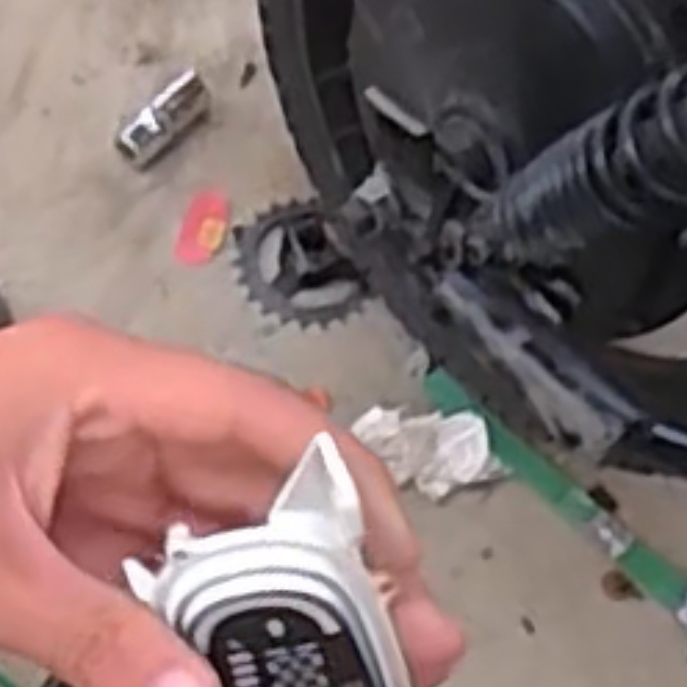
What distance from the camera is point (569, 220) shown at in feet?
2.016

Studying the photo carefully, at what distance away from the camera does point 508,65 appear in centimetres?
72.7

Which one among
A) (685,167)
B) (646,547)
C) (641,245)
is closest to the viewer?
(685,167)

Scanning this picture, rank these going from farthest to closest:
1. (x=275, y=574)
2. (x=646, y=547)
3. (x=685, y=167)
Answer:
(x=646, y=547) → (x=685, y=167) → (x=275, y=574)

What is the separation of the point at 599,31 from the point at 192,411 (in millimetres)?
420

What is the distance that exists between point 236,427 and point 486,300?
0.371 m

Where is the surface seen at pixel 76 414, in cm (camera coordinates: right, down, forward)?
(-5.5, 1.4, 31.7)

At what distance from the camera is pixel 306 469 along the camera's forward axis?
312mm

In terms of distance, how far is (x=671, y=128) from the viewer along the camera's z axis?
21.64 inches

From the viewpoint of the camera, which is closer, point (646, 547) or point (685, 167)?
point (685, 167)

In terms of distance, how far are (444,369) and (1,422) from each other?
0.605 m

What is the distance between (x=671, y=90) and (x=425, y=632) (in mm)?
285

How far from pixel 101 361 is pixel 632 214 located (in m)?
0.304

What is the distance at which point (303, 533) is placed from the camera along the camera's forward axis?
31.0 cm

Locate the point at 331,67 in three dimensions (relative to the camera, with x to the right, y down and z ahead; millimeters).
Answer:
(-7, -150, 867)

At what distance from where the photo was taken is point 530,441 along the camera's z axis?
0.894m

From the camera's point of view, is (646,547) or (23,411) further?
(646,547)

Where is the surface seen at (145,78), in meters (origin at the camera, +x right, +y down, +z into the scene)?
(-0.126, -0.168, 0.995)

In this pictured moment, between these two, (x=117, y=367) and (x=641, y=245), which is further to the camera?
(x=641, y=245)

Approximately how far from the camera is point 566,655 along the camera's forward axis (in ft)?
2.855

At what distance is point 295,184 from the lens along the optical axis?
972mm

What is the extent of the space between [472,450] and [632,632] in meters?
0.134

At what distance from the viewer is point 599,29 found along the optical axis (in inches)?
27.01
